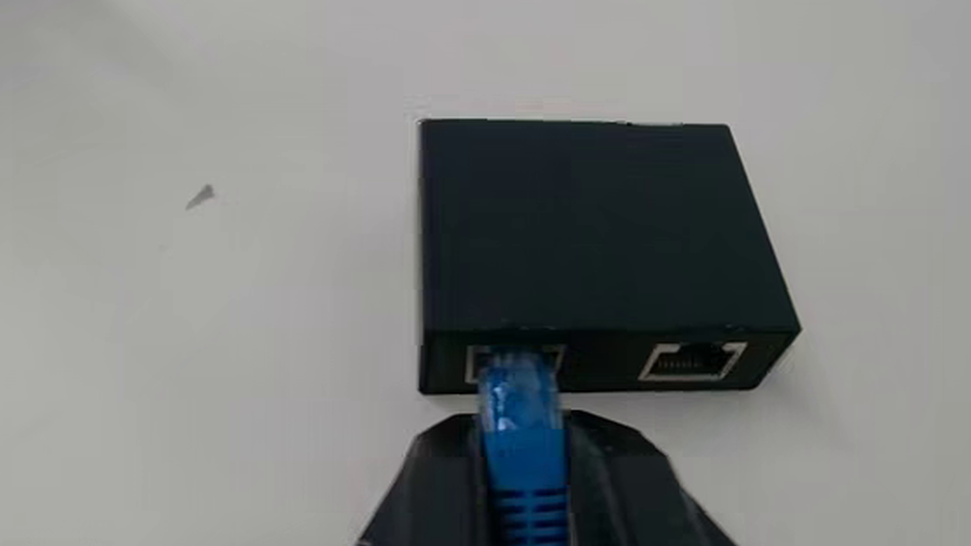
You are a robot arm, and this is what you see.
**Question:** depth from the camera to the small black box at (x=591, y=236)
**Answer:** approx. 4.2 inches

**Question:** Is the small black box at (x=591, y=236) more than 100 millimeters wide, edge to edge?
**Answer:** no

